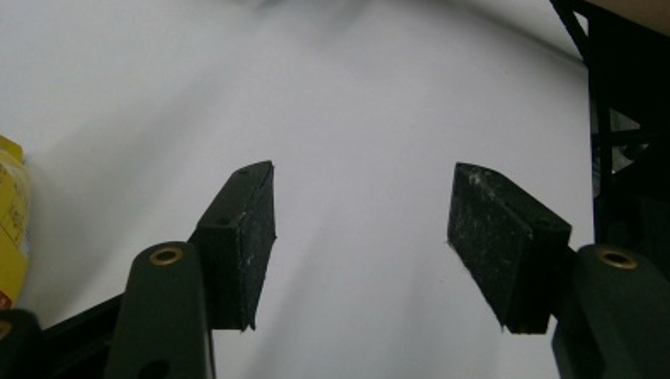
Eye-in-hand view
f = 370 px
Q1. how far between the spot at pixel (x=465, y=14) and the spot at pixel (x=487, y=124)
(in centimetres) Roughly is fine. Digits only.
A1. 14

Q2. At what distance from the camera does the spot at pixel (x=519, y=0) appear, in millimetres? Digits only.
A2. 395

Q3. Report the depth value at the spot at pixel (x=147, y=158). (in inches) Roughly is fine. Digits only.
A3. 8

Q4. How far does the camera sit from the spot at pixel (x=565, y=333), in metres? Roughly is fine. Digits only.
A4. 0.07

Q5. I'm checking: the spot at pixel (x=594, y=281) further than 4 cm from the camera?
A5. Yes

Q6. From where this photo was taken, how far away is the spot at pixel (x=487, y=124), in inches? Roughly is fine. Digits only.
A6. 11

